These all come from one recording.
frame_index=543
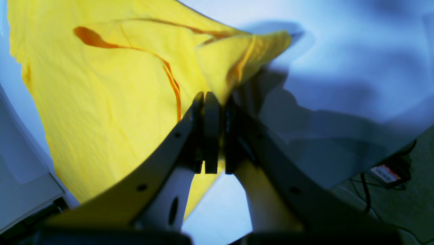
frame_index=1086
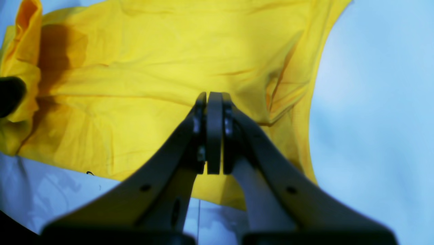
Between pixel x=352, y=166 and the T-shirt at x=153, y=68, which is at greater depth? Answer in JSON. {"answer": "T-shirt at x=153, y=68"}
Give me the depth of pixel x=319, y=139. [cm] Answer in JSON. {"answer_cm": 18}
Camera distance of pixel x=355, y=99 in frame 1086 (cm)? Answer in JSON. {"answer_cm": 17}
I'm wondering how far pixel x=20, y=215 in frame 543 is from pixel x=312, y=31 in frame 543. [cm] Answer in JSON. {"answer_cm": 83}
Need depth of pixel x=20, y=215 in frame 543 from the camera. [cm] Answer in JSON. {"answer_cm": 54}
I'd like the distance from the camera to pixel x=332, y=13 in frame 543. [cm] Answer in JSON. {"answer_cm": 10}
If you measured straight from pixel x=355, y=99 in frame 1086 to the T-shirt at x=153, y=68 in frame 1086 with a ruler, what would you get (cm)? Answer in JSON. {"answer_cm": 22}
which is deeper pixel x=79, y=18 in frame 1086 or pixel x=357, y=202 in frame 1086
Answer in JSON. {"answer": "pixel x=79, y=18 in frame 1086"}
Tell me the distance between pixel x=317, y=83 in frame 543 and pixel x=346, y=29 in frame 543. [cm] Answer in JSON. {"answer_cm": 3}
